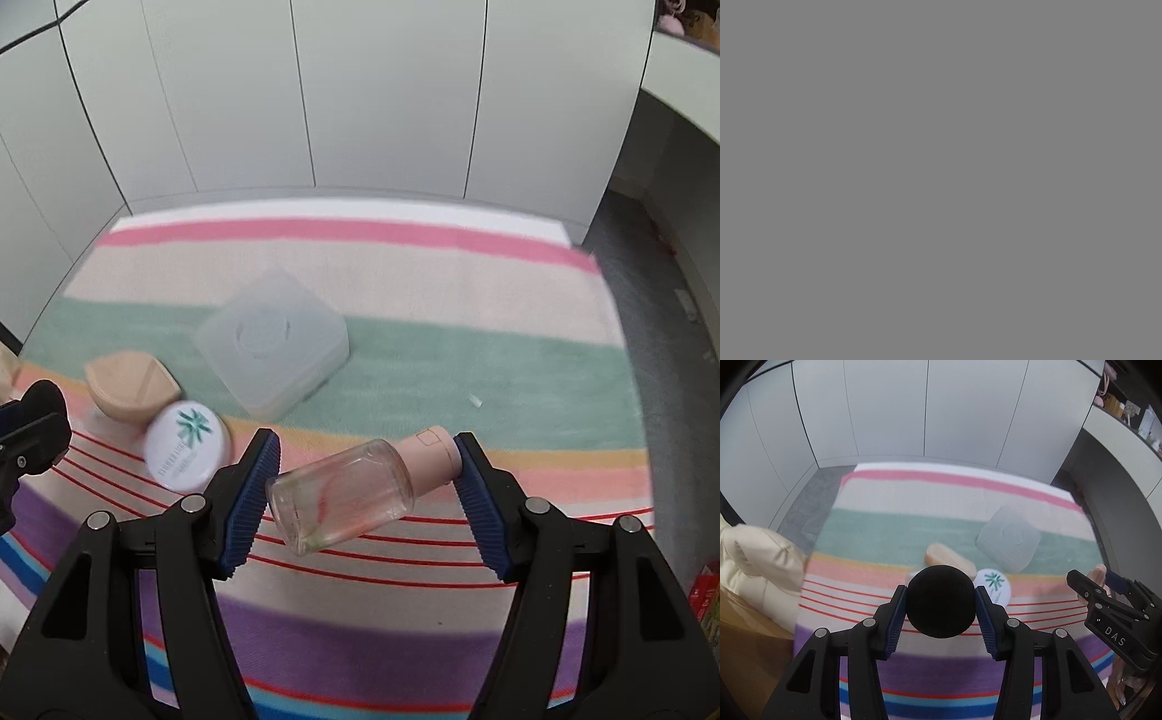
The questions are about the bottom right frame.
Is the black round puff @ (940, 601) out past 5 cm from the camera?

yes

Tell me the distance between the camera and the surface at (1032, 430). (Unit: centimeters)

I'd estimate 68.2 cm.

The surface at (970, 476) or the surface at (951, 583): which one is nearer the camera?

Looks like the surface at (951, 583).

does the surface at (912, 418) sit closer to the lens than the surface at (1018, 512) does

no

